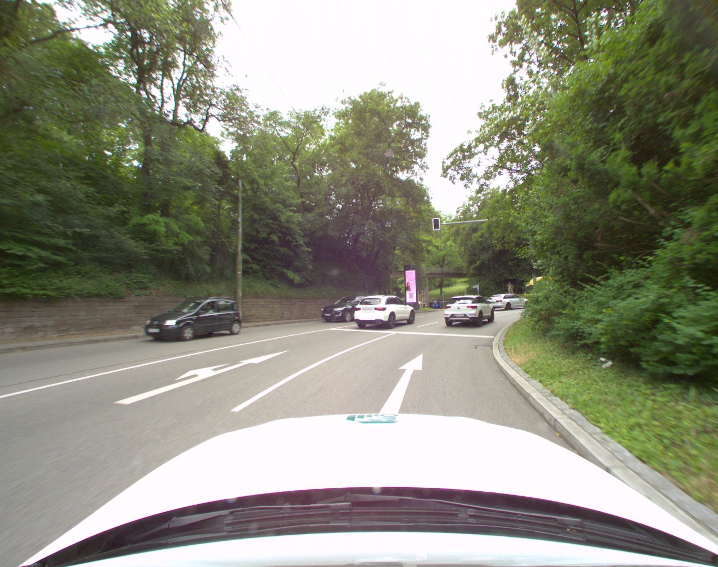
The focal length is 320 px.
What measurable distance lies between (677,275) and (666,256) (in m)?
0.25

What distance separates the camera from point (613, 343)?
4923mm

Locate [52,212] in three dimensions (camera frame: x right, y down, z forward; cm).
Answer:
(-1280, -290, 1384)

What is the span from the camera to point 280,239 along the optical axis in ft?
83.7

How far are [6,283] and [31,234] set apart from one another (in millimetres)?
1962

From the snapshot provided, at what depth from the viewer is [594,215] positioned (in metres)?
4.73

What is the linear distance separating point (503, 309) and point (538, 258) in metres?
22.3

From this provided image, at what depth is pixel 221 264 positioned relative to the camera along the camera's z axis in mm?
20124

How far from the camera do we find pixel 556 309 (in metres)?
6.54

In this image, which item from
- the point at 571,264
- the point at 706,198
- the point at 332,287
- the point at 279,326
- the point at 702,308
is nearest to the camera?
the point at 702,308

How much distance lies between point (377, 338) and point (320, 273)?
1727cm

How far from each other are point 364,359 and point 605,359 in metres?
4.69

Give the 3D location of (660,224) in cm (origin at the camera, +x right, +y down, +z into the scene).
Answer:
(378, -73, 393)

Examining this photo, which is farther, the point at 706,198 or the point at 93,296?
the point at 93,296

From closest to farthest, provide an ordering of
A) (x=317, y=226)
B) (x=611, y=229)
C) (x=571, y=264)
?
(x=611, y=229), (x=571, y=264), (x=317, y=226)

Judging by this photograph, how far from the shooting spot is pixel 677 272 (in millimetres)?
3690

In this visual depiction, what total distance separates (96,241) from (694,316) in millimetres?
19797

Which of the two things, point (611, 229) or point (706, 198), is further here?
point (611, 229)

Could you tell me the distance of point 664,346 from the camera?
345 centimetres

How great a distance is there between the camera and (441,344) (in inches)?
407

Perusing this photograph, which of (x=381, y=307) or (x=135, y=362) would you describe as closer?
(x=135, y=362)

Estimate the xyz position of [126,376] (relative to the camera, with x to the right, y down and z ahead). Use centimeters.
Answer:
(-429, 171, 597)

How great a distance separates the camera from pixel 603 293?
15.2 ft
